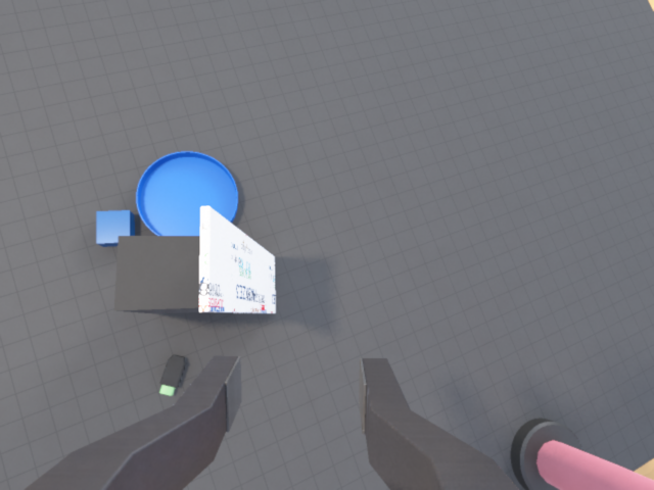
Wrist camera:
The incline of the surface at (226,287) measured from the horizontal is 75°.
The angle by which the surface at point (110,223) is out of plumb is 90°.
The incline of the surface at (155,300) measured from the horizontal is 0°.
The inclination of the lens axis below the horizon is 74°.
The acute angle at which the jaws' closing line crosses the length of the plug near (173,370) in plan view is 76°.
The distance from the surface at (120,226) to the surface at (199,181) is 10 centimetres.
